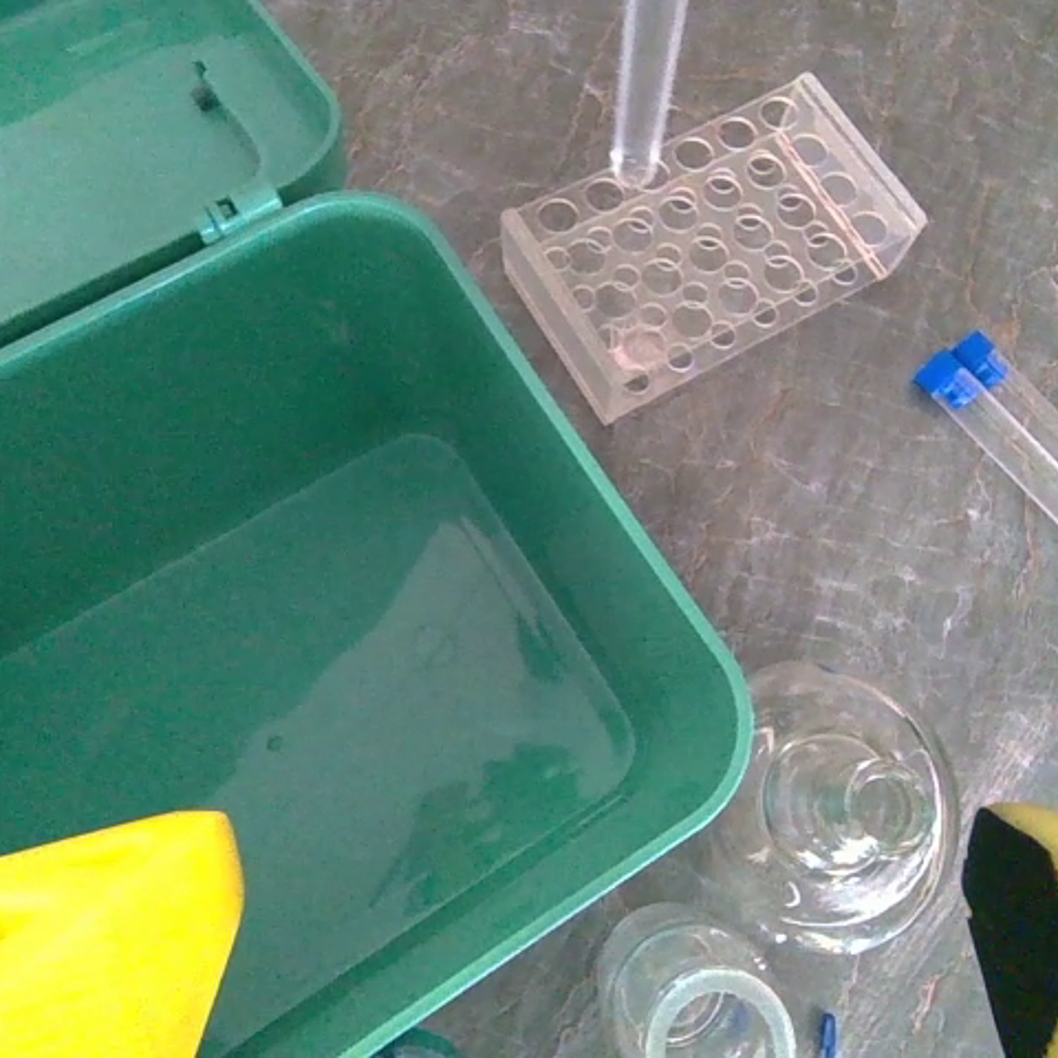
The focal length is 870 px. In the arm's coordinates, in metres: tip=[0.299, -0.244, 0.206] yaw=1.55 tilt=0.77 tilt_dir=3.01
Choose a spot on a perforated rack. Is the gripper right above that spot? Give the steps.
Perforated rack: at (770, 214)
Where the gripper would land: (545, 825)
Gap right in the picture: about 0.079 m
Gap up in the picture: about 0.209 m
Picture right, in the arm's axes = (cos(yaw), sin(yaw)) = (cos(1.55), sin(1.55)) = (0.021, 1.000)
Picture up, in the arm's axes = (-sin(yaw), cos(yaw)) = (-1.000, 0.021)
Move = gap right * picture right + gap up * picture up = 0.079 * (0.021, 1.000) + 0.209 * (-1.000, 0.021) = (-0.207, 0.083) m
Goal = tip + move = (0.299, -0.244) + (-0.207, 0.083) = (0.092, -0.161) m
Length of the move = sqrt((-0.207)^2 + 0.083^2) = 0.223 m
Lined up (within 0.02 m)? 0.223 >= 0.02, so no
